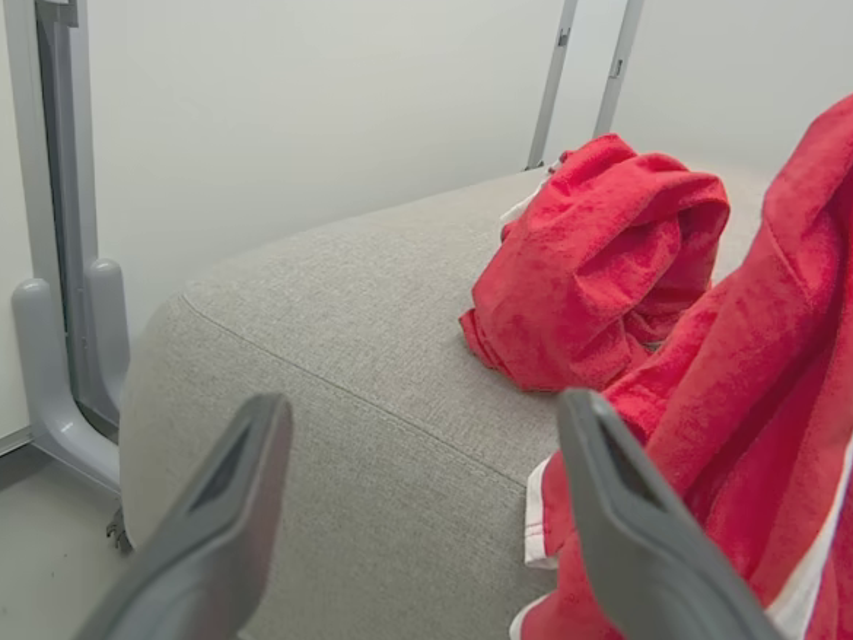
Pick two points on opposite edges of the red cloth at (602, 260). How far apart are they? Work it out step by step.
Physical size ≈ 14.2 cm
Endpoints: (505, 374), (682, 167)
Size in pixels = sqrt((682 - 505)^2 + (374 - 167)^2) = 272 px
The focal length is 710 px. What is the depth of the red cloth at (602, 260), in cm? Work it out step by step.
Distance = focal length * physical size / size in pixels = 710 * 14.2 / 272 = 37.1 cm
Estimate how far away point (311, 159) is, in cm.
95.6
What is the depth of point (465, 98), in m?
1.223
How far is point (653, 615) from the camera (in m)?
0.068
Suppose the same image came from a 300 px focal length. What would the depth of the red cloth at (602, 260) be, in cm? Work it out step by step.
Distance = focal length * physical size / size in pixels = 300 * 14.2 / 272 = 15.7 cm
